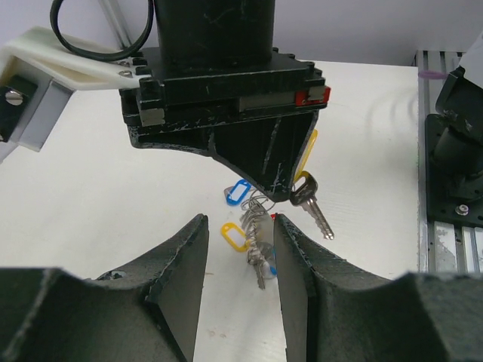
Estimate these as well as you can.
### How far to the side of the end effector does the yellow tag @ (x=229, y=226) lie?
It comes to 0.019 m to the left.

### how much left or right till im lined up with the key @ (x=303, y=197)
About 0.043 m to the right, I think.

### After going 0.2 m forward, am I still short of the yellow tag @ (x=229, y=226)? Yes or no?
no

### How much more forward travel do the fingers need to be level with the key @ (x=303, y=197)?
That'd be 0.045 m.

